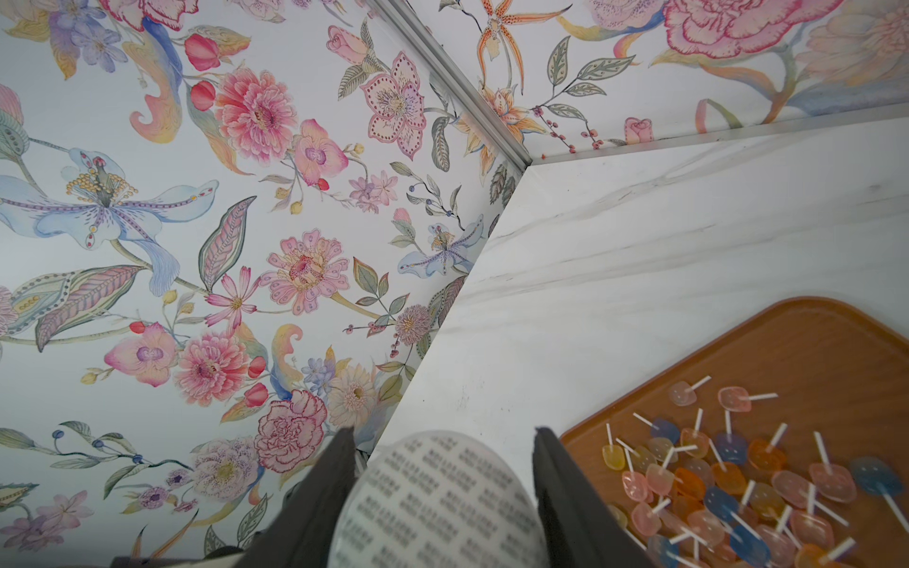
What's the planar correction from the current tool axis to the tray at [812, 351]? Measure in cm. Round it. right: 31 cm / down: 9 cm
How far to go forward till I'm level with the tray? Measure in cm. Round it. 15 cm
